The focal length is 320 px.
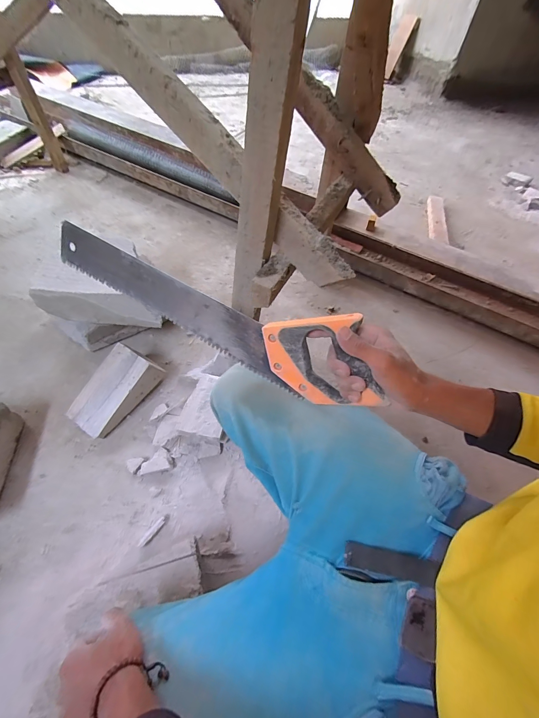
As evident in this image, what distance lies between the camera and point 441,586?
0.311 metres

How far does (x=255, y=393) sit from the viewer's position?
0.437 m

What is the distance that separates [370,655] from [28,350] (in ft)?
3.140

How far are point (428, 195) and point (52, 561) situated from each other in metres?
1.707

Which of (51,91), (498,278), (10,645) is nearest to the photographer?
(10,645)

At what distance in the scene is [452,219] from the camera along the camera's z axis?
4.277 ft

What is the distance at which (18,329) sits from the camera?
34.65 inches

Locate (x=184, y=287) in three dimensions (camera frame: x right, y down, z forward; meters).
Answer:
(-0.116, -0.098, 0.438)

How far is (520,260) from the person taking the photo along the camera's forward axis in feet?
3.808

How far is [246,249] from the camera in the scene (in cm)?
55.0

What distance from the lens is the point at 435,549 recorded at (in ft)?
1.240

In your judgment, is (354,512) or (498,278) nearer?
(354,512)

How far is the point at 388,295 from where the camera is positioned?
3.414ft

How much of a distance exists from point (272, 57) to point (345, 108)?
1.112 ft

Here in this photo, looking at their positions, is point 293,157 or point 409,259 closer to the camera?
point 409,259

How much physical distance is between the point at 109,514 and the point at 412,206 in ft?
4.926

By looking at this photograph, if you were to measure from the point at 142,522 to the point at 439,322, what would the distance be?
3.117 ft

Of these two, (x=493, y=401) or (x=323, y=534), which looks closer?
(x=493, y=401)

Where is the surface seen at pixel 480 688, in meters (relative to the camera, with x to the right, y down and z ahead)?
(0.162, 0.254, 0.248)

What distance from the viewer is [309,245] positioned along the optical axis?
1.727ft

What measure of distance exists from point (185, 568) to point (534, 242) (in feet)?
5.207

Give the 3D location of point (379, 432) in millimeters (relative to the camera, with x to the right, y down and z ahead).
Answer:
(142, 96, 418)

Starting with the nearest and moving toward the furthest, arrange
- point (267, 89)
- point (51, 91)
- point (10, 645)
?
1. point (267, 89)
2. point (10, 645)
3. point (51, 91)
